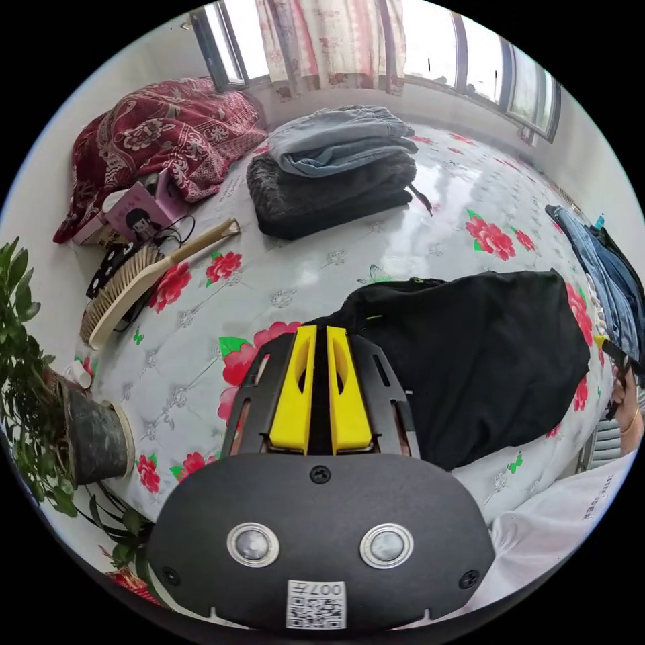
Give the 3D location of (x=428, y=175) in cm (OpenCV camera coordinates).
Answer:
(32.6, -47.6, 42.7)

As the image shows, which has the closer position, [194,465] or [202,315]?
[194,465]

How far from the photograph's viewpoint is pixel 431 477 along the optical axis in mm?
42

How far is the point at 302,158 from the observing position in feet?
0.85

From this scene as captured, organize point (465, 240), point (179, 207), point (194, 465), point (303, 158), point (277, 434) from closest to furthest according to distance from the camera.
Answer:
point (277, 434)
point (194, 465)
point (303, 158)
point (465, 240)
point (179, 207)

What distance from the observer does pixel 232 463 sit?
45 millimetres

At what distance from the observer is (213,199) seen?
0.47 metres

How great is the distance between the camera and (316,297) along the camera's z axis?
28.8 centimetres

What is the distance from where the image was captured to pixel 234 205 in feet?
1.42

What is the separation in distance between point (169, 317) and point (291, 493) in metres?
0.41

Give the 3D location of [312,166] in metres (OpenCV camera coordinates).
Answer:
(-0.021, -0.269, 0.251)

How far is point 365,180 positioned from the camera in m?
0.29

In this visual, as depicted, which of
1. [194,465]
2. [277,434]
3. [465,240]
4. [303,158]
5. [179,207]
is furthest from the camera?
[179,207]

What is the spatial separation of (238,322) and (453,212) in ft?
1.76

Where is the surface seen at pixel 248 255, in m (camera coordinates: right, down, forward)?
(-0.150, -0.140, 0.339)

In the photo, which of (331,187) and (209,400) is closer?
(209,400)

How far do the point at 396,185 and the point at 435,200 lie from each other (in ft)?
0.45

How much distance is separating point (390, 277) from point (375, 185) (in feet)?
0.66

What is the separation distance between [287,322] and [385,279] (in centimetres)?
16.9

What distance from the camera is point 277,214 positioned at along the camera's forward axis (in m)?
0.28

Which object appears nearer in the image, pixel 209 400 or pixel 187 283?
pixel 209 400

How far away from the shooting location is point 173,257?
1.043 ft

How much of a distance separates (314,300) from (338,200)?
0.662 feet
